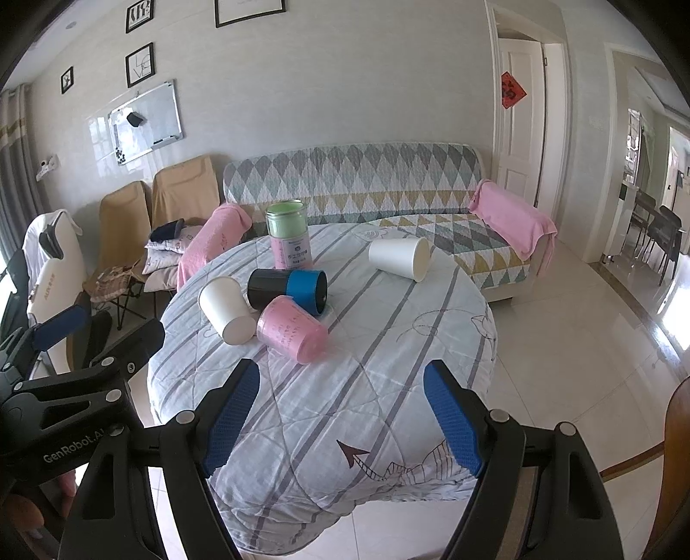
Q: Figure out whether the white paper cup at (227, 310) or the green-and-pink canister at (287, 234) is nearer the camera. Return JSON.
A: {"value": "white paper cup"}
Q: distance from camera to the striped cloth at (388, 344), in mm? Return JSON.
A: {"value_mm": 329}
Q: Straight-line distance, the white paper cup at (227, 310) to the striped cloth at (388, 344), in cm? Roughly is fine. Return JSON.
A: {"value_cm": 21}
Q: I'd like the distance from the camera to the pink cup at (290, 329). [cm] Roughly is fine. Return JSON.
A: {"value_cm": 30}
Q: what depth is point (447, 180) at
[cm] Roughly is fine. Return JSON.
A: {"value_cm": 140}
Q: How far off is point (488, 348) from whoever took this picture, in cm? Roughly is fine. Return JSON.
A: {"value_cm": 31}
